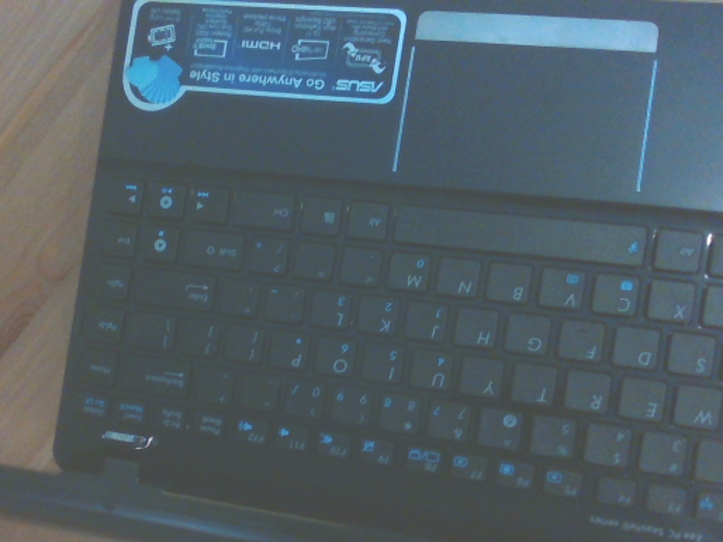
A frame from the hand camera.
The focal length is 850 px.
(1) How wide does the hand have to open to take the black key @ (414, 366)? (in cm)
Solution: 1.4
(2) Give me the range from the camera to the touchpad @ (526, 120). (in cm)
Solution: 32.2
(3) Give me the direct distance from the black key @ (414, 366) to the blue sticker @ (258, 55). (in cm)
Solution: 14.0
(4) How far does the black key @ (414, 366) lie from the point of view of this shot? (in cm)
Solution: 32.5
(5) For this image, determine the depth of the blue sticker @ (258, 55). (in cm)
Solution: 34.4
